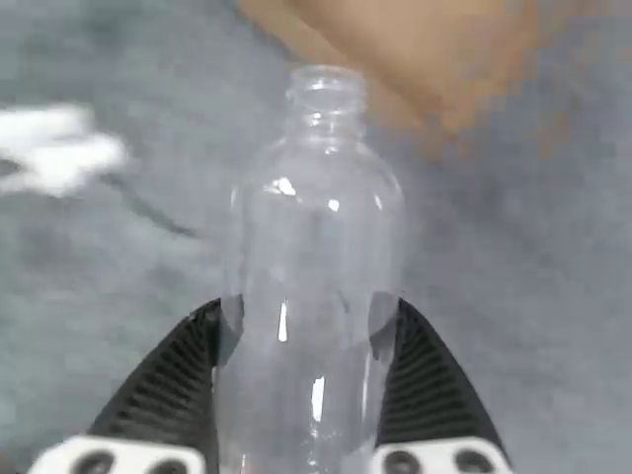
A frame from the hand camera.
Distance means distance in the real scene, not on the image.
Measured point to point, the point at [441, 169] and the point at [57, 257] are 21.2 cm apart.
From the lens, the point at [199, 244] is about 24.2 cm away.
The scene depth at the point at [588, 134] is 25.1 cm.
